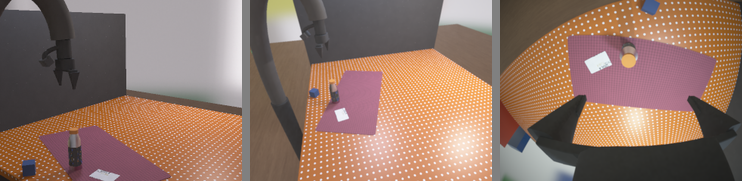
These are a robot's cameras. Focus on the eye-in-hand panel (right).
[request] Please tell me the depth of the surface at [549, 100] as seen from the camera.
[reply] I'd say 49.2 cm.
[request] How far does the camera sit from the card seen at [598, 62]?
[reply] 36.8 cm from the camera.
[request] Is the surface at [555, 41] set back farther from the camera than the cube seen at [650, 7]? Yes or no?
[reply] yes
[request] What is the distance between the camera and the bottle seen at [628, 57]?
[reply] Roughly 21.6 cm from the viewpoint.
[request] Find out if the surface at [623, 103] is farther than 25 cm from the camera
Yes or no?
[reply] yes
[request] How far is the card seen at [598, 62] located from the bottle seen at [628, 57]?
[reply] It's about 18.2 cm.
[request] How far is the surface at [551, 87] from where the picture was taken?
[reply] It's about 44.6 cm away.
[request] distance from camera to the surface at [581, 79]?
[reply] I'd say 41.0 cm.
